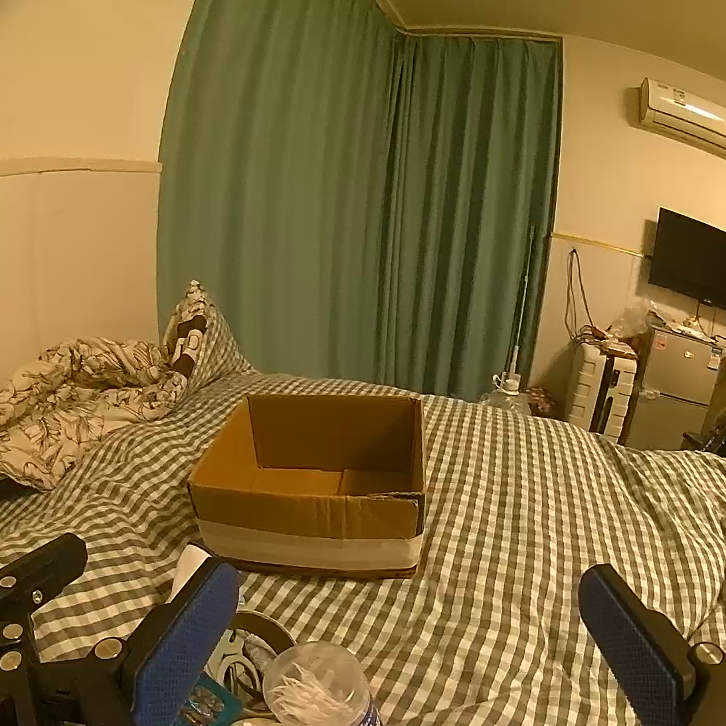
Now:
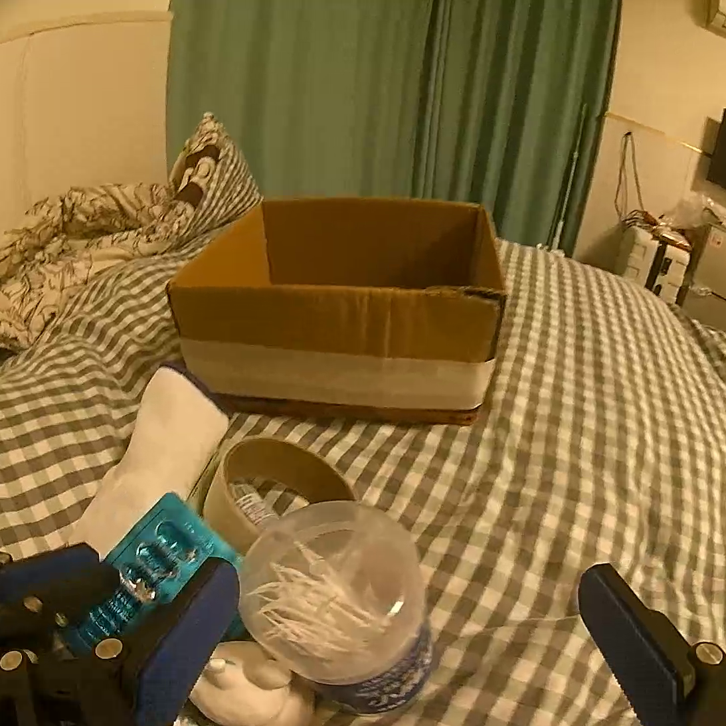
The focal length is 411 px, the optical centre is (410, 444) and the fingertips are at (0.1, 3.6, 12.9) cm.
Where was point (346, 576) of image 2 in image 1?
[325, 684]
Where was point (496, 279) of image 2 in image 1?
[419, 475]
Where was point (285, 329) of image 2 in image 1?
[275, 521]
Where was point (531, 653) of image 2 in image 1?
out of view
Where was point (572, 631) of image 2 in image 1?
[476, 712]
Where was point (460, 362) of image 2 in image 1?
[398, 539]
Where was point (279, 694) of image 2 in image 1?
out of view
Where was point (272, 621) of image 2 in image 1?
[282, 706]
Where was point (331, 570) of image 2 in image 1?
[315, 679]
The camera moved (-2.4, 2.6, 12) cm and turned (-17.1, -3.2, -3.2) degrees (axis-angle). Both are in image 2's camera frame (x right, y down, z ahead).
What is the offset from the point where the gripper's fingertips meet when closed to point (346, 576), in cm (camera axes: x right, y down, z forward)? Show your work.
Match in image 1: (325, 684)
Lens distortion: too large to triangulate
Depth by eye ≈ 12.7 cm
Right of the camera ≈ -2.1 cm
Down from the camera ≈ 4.3 cm
From the fingertips = (right, down, depth) - fingertips = (-2.1, 4.3, 12.7) - (0.1, 3.6, 12.9) = (-2.2, 0.7, -0.2) cm
Between the fingers? maybe
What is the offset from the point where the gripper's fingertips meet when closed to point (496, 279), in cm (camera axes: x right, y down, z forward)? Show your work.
Match in image 1: (419, 475)
Lens distortion: too large to triangulate
Depth by eye ≈ 24.8 cm
Right of the camera ≈ 5.6 cm
Down from the camera ≈ -10.7 cm
From the fingertips = (right, down, depth) - fingertips = (5.6, -10.7, 24.8) - (0.1, 3.6, 12.9) = (5.5, -14.3, 11.9) cm
Between the fingers? no
